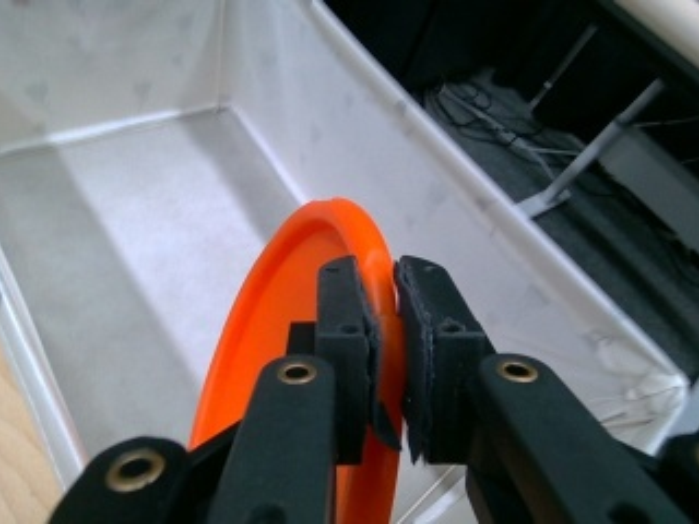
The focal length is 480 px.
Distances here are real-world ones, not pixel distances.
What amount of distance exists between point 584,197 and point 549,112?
0.380 metres

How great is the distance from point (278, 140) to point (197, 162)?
86mm

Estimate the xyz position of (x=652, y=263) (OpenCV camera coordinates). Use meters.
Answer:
(1.095, 0.004, 1.732)

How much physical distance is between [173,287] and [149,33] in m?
0.226

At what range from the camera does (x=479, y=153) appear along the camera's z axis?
1.758m

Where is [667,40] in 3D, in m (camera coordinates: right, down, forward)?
(0.562, -0.393, 0.845)

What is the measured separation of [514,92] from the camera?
6.617 feet

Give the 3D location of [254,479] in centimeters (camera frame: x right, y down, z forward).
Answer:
(-1.1, 2.4, 5.3)

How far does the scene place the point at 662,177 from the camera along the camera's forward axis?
1.412m

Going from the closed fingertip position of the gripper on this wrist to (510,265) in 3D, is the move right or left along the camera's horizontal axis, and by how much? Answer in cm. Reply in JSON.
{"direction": "right", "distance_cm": 10.5}

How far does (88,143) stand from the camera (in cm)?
45.4

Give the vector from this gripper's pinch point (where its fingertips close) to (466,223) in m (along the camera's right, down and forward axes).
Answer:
(0.078, -0.034, 0.236)

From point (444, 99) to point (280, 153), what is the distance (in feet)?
5.031

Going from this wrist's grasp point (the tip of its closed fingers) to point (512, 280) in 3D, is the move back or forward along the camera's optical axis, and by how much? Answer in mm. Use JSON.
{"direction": "forward", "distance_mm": 223}

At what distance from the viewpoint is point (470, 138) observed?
1.796 m

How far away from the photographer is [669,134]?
4.930 ft

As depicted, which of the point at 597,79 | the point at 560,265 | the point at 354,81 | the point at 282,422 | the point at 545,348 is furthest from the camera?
the point at 597,79

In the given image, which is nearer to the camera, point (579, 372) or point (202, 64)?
point (579, 372)

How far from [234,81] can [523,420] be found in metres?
0.512

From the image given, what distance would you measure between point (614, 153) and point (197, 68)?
1409 mm

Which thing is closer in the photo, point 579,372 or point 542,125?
point 579,372

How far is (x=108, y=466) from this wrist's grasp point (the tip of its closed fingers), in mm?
69

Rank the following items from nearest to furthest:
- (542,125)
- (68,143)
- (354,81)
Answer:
(354,81) < (68,143) < (542,125)

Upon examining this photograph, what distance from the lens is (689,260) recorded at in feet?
5.823

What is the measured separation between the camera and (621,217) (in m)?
1.818

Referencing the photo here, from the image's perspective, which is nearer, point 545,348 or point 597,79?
point 545,348

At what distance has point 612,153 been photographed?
148.6 centimetres
